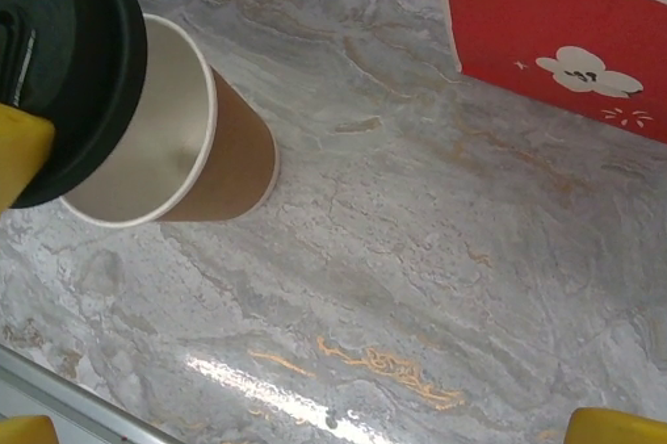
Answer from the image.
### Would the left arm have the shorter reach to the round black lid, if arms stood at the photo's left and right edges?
yes

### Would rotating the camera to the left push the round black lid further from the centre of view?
no

